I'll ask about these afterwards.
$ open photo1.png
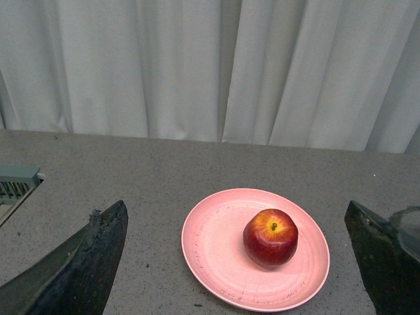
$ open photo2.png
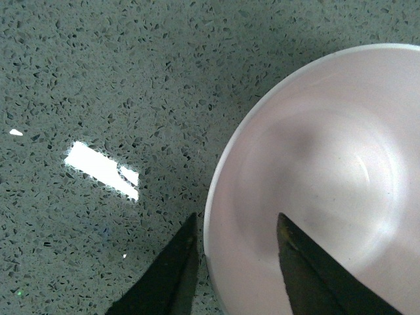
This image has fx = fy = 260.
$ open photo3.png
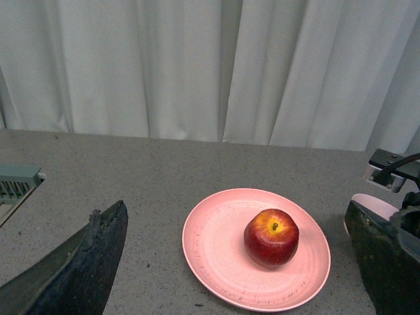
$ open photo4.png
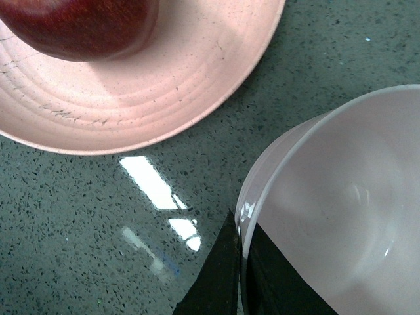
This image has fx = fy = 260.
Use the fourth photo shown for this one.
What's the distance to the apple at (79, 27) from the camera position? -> About 108 mm.
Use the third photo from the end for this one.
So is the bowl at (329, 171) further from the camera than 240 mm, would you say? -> No.
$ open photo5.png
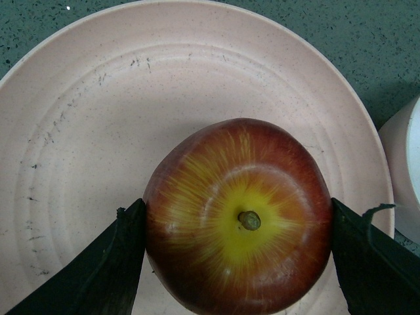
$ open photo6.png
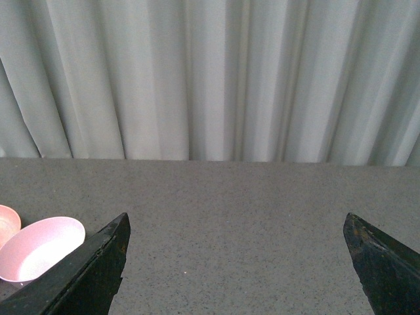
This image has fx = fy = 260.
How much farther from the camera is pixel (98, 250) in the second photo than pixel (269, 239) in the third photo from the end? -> 39 mm.
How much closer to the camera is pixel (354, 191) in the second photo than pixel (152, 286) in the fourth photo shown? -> 40 mm.
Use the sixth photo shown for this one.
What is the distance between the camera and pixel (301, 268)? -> About 414 mm.
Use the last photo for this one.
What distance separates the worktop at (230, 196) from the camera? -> About 568 mm.
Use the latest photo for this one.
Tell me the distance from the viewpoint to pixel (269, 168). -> About 672 mm.
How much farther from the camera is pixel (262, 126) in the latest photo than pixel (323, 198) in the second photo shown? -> 538 mm.
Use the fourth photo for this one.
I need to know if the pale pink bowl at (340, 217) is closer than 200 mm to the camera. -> Yes.
